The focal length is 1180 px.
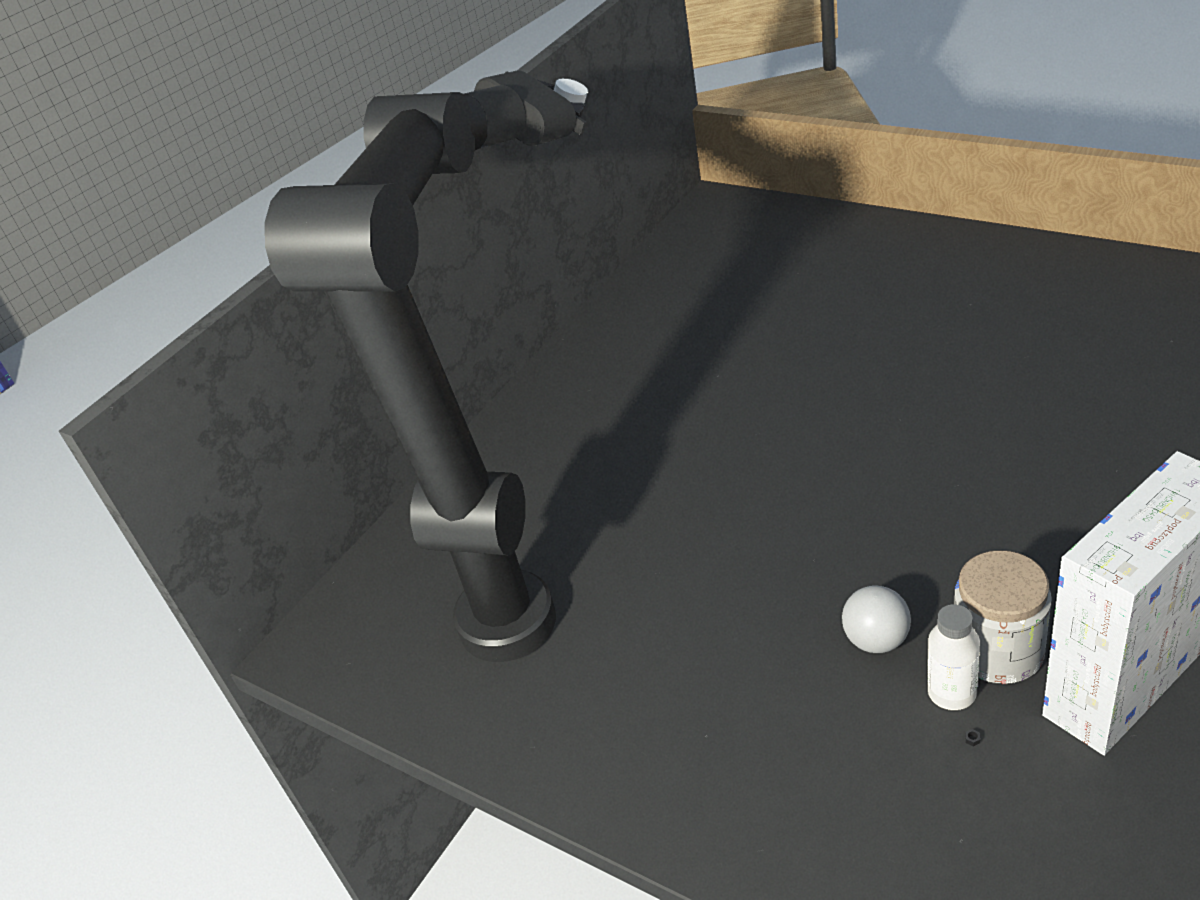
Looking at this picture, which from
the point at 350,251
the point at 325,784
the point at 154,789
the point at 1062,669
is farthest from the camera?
the point at 154,789

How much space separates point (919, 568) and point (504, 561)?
0.44 metres

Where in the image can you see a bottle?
(953, 659)

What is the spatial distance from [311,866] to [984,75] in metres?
2.75

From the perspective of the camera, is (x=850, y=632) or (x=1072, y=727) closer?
(x=1072, y=727)

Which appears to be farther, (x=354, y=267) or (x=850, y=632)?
(x=850, y=632)

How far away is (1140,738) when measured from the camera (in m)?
1.06

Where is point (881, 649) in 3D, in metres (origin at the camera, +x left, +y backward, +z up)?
(-0.276, -1.155, -0.196)

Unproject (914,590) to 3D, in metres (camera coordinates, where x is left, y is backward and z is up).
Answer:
(-0.330, -1.235, -0.147)

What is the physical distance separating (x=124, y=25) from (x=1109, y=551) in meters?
2.97

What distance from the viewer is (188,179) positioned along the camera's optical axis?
11.115 feet

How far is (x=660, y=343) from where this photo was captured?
163.5 centimetres

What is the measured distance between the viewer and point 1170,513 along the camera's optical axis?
97.1 centimetres

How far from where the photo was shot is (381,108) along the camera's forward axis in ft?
3.98

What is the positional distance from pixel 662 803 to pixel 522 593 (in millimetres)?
271

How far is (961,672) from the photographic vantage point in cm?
108.2

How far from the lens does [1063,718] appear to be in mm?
1076

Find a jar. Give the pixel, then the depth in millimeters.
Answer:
(1006, 613), 1065 millimeters

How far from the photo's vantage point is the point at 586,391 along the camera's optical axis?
1.58 metres
